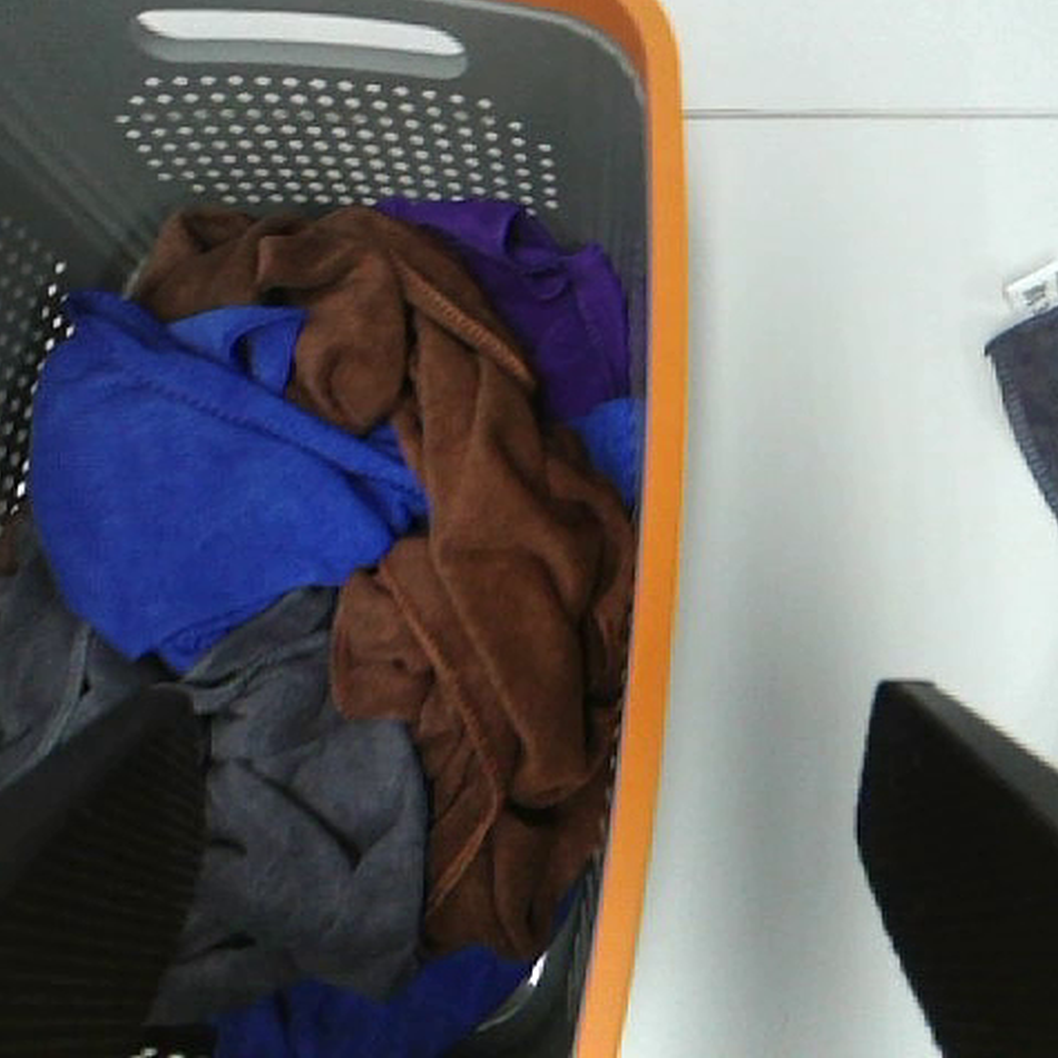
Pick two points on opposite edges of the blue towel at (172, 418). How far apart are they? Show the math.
True size ≈ 13.9 cm
Opposite edges: (100, 291), (276, 599)
Size in pixels = sqrt((276 - 100)^2 + (599 - 291)^2) = 355 px
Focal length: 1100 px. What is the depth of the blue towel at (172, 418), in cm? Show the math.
Depth = focal length * true size / size in pixels = 1100 * 13.9 / 355 = 43.1 cm
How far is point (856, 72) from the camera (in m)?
0.513
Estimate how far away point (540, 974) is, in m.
0.381
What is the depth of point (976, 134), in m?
0.500
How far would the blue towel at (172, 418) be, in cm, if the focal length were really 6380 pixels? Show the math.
Depth = focal length * true size / size in pixels = 6380 * 13.9 / 355 = 249.8 cm
